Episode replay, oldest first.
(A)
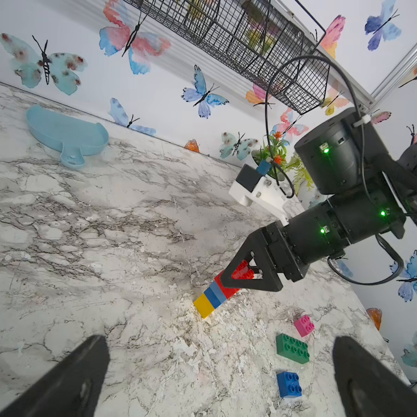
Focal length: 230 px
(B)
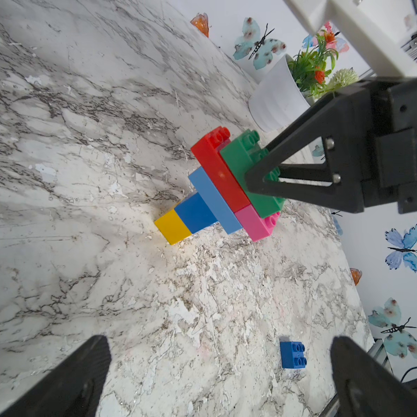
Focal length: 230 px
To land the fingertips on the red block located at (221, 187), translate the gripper 0.2 cm right, 2.0 cm up and 11.2 cm forward.
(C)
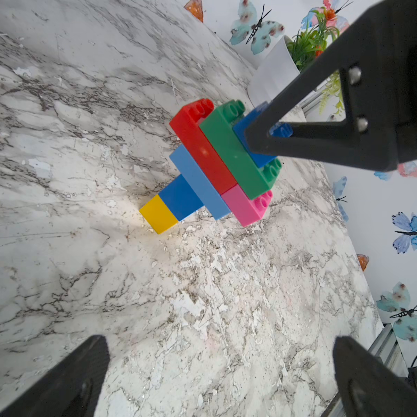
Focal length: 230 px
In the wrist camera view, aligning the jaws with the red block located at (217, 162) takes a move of 0.0 cm left and 4.3 cm up.
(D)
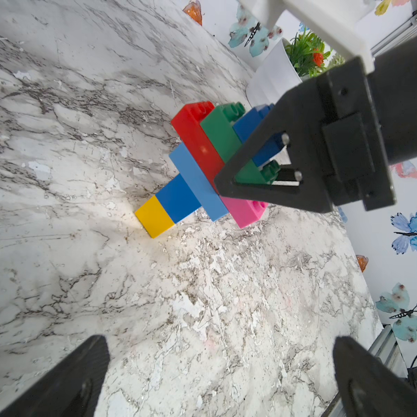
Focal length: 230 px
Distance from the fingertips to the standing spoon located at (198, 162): 11.7 cm.
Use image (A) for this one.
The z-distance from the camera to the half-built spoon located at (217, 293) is 36.6 cm.
